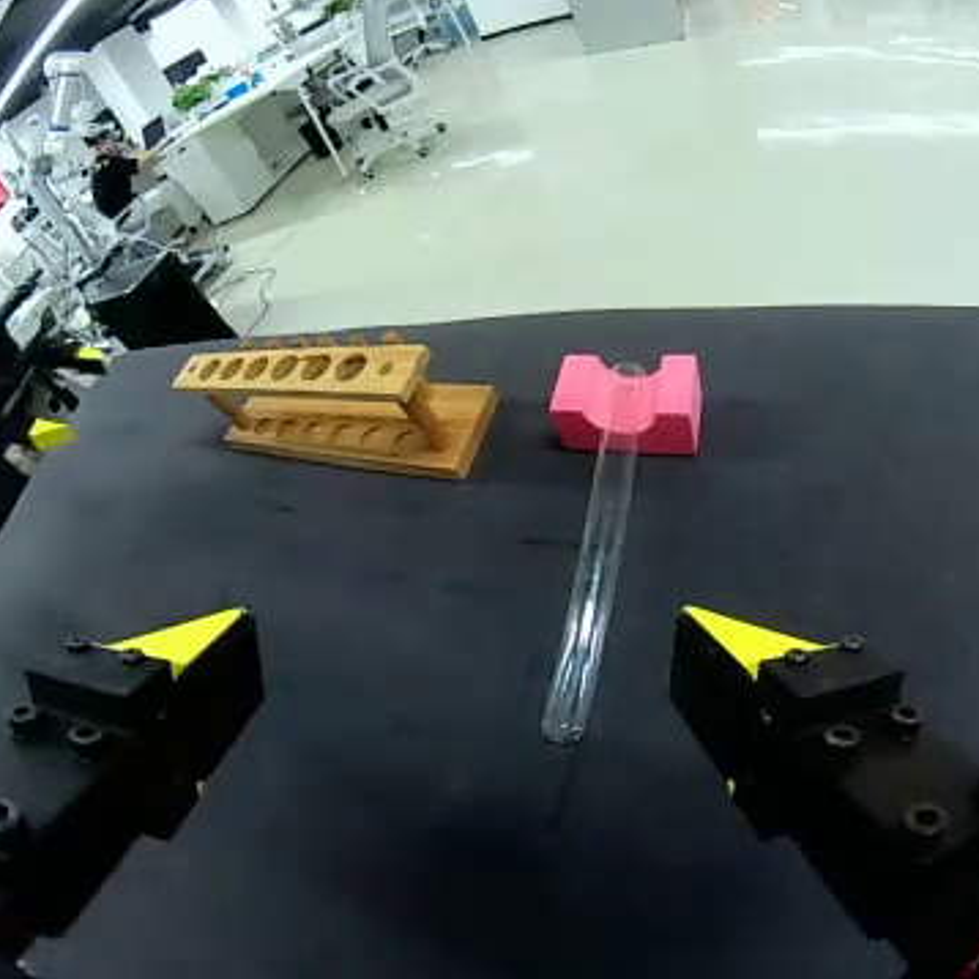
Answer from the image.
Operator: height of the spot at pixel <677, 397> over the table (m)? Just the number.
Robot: 0.038
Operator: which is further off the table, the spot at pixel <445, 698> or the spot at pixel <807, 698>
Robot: spot at pixel <807, 698>
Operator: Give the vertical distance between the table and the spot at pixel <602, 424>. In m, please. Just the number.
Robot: 0.023
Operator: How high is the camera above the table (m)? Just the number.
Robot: 0.271
